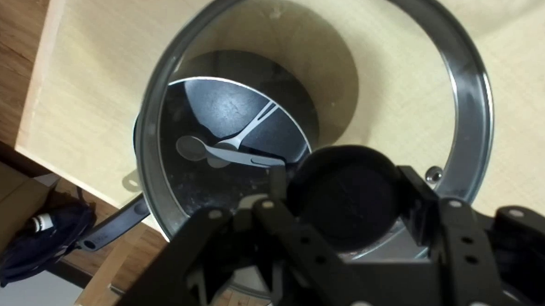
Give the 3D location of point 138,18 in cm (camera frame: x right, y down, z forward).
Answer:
(-15.5, -15.6, 39.8)

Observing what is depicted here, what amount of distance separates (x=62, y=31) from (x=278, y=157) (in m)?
0.316

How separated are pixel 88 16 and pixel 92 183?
0.290 meters

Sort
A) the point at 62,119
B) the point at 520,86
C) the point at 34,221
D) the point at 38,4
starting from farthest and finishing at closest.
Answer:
the point at 34,221, the point at 38,4, the point at 62,119, the point at 520,86

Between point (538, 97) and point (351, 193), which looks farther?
point (538, 97)

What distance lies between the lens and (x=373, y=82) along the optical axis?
15.21 inches

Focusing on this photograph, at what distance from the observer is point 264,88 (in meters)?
0.326

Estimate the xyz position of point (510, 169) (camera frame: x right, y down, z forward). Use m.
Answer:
(0.297, 0.021, 0.418)

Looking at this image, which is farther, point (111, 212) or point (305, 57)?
point (111, 212)

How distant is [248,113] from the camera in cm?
43.8

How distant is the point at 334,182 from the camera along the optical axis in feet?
0.480

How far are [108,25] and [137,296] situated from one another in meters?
0.413

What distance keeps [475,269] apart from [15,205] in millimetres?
2093

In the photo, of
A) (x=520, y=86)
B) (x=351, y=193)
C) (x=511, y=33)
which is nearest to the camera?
(x=351, y=193)

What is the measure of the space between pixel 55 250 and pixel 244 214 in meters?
2.187

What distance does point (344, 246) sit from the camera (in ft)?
0.480

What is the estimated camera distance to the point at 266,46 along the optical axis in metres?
0.386

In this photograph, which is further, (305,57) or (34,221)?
(34,221)

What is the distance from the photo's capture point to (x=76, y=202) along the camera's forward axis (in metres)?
2.026

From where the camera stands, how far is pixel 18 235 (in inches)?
70.31

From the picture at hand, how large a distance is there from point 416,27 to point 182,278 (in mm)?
350

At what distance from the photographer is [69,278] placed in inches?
89.93

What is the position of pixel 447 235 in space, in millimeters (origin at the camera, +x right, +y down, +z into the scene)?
(51, 24, 97)
